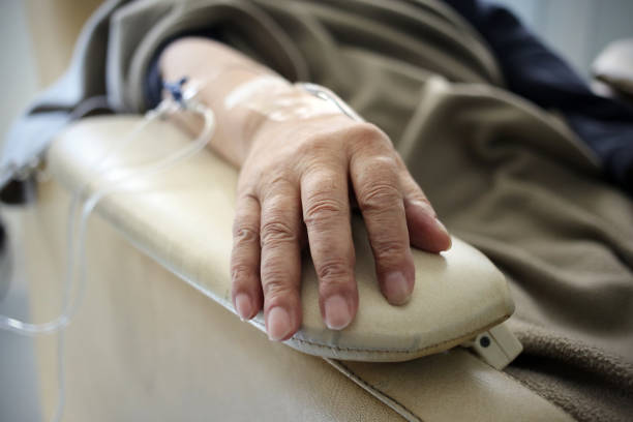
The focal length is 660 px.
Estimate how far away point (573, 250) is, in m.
0.463
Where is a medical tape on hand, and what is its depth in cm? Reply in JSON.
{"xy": [278, 99], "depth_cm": 43.8}
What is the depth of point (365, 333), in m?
0.296
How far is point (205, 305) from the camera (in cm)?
39.2
